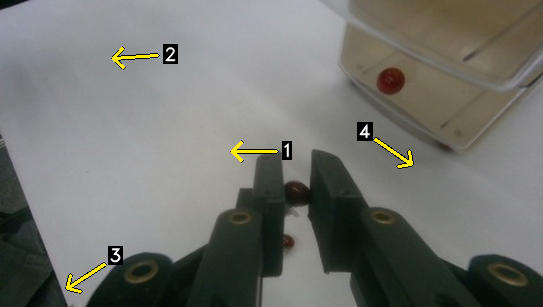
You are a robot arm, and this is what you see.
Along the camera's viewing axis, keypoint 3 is 6.8 inches out.
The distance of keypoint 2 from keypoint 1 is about 7.4 inches.
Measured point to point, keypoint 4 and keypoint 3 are 9.8 inches apart.
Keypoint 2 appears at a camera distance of 11.8 inches.
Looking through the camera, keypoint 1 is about 8.8 inches away.
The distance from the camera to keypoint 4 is 8.3 inches.
